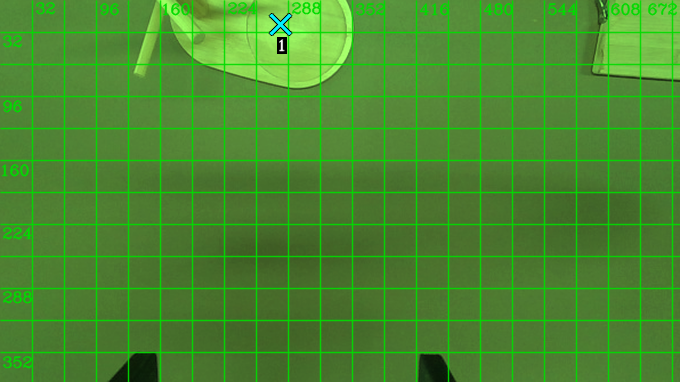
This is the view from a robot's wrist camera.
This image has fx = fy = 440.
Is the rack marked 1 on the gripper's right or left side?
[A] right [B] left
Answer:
B
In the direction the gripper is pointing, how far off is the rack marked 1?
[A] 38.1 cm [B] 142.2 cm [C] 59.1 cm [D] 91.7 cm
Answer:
A
